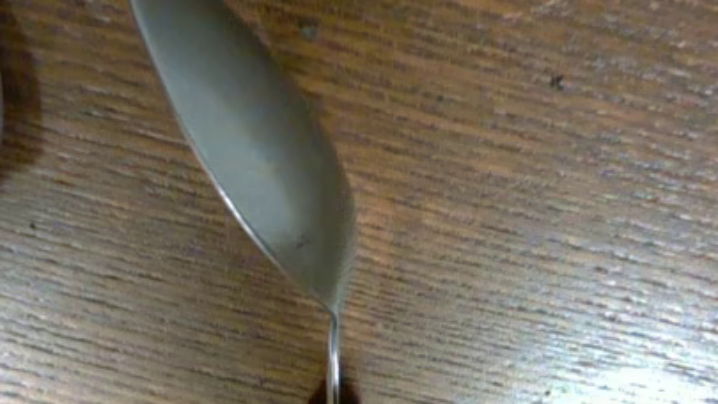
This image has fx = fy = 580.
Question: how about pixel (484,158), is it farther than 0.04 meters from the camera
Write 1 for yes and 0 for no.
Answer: 1

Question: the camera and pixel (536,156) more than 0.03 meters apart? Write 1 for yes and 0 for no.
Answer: 1

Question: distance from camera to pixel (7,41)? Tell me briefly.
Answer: Close to 0.072 meters.

